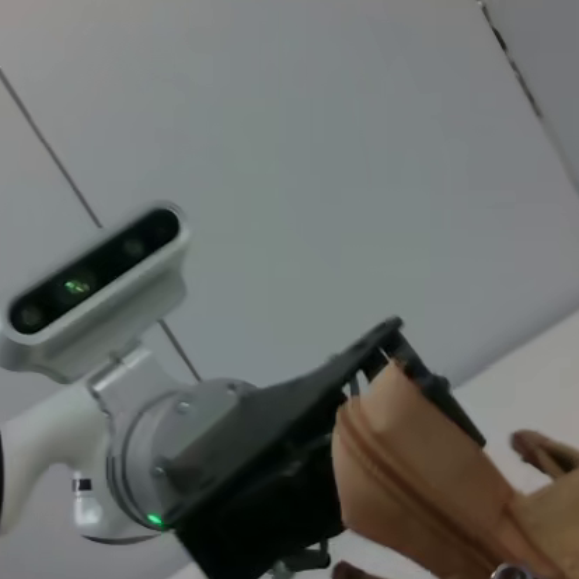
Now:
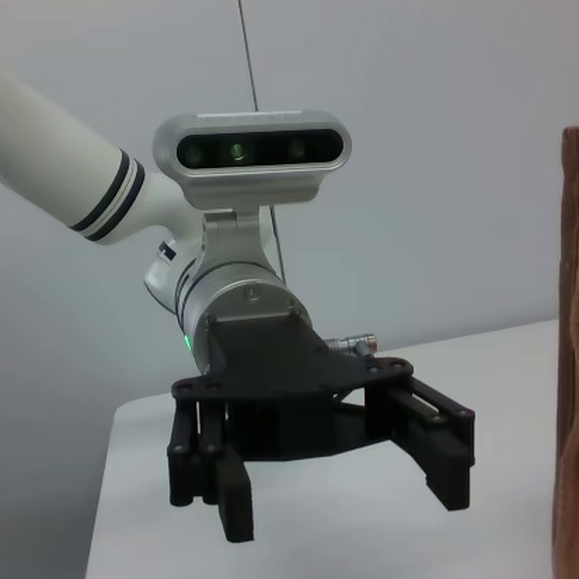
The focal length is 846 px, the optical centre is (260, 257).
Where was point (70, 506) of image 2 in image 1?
out of view
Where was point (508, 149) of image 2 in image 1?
[400, 192]
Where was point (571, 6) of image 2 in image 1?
[406, 20]
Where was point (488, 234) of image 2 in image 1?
[415, 285]
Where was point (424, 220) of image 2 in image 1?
[343, 299]
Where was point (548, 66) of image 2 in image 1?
[408, 91]
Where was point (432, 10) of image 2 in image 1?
[263, 86]
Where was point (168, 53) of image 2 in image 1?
[6, 247]
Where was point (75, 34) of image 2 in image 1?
out of view
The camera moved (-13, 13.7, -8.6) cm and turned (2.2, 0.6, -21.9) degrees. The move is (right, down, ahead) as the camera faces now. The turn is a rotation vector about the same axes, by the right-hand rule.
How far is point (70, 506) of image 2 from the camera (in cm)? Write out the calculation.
Same point in image 1: out of view, so can't triangulate
Estimated depth ≈ 88.3 cm
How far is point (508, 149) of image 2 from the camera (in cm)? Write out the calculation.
Same point in image 1: (400, 192)
Lens distortion: small
With the camera's turn undone = (400, 192) rotated by (-2.2, -0.6, 21.9) degrees = (399, 279)
Parallax in y = 279 - 149 = 130 px
Pixels from centre = 279 - 257 = 22 px
Depth = (focal length · move down - pixels from centre · move ahead) / parallax = (846 · 13.7 - 22 · (-8.6)) / 130 = (11590.2 - (-189.2)) / 130 = 11779.4 / 130 = 90.6 cm
